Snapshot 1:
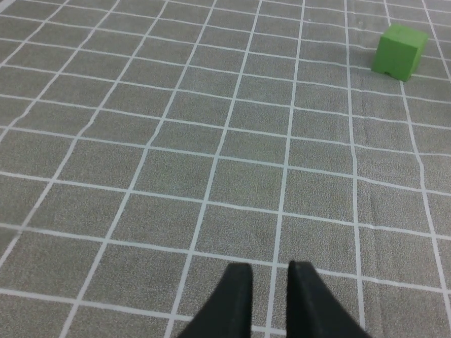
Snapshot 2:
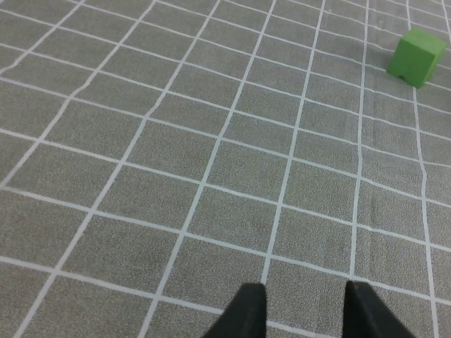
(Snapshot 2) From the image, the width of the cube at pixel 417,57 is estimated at 3.8 centimeters.
